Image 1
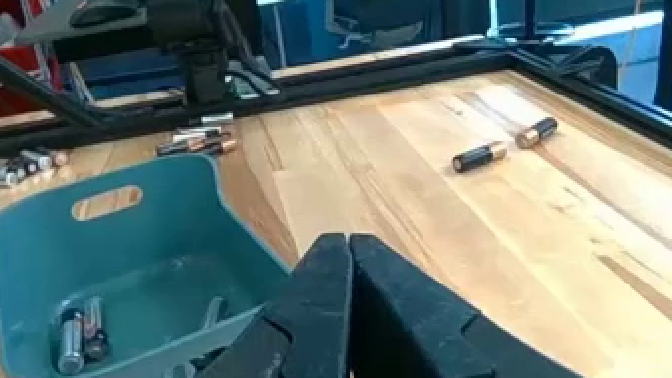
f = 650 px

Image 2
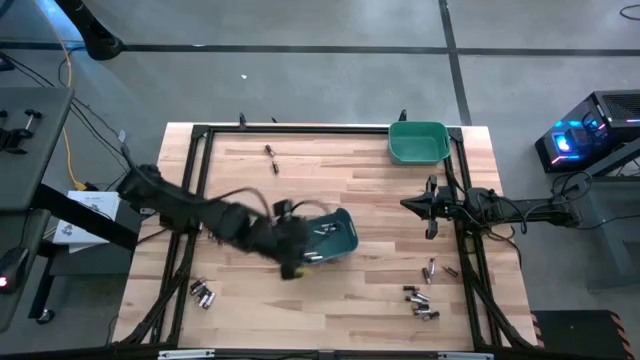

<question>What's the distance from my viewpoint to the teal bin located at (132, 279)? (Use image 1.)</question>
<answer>Around 428 mm</answer>
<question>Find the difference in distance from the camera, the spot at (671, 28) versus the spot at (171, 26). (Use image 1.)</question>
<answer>Around 1628 mm</answer>
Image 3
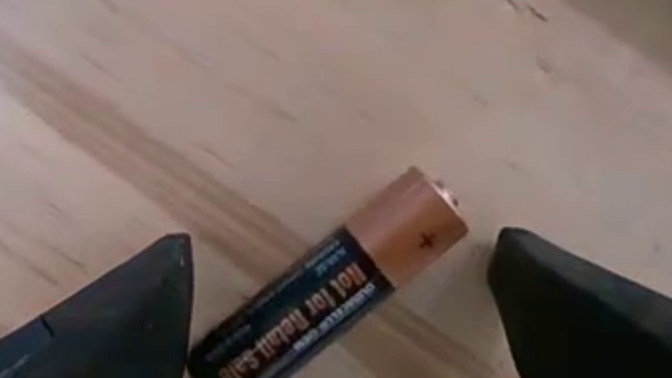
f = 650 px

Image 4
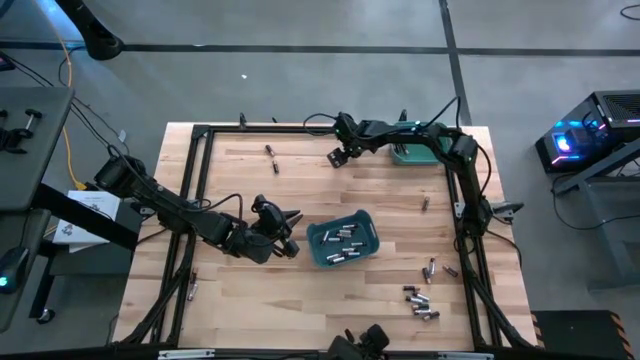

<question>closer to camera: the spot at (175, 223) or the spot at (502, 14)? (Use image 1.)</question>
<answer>The spot at (175, 223)</answer>
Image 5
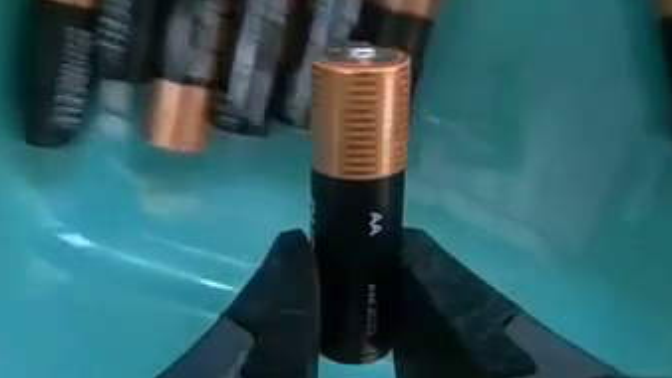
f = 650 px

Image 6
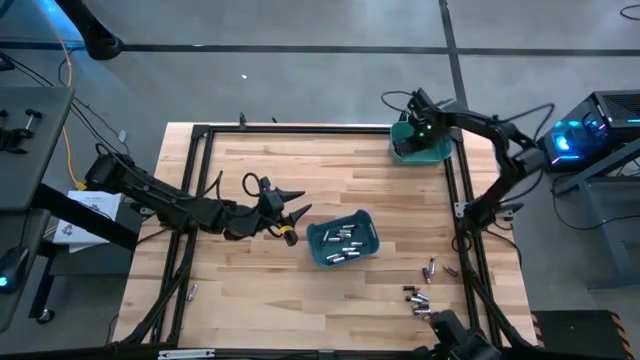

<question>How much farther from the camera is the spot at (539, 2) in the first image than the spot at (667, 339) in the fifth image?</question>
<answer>3450 mm</answer>
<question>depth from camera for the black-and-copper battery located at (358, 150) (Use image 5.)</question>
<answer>Around 91 mm</answer>
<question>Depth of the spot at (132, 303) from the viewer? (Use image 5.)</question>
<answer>Around 161 mm</answer>
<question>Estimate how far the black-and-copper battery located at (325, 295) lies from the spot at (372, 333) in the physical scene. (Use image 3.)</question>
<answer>Around 11 mm</answer>
